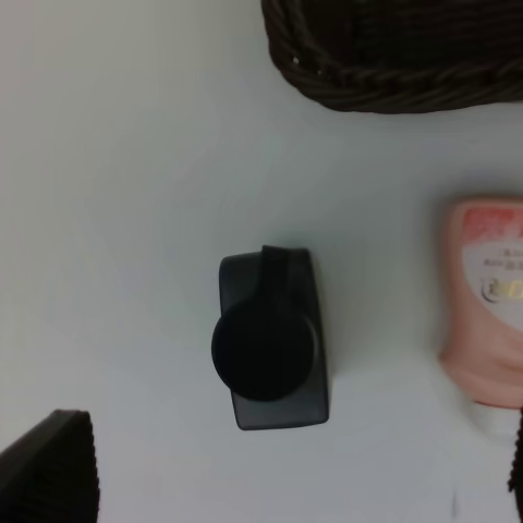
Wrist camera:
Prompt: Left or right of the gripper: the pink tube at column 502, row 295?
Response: right

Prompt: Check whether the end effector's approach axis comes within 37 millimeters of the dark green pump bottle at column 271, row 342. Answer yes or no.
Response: yes

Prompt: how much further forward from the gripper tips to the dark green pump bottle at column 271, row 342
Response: 7.1 centimeters

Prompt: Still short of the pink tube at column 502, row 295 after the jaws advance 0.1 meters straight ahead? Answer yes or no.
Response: yes

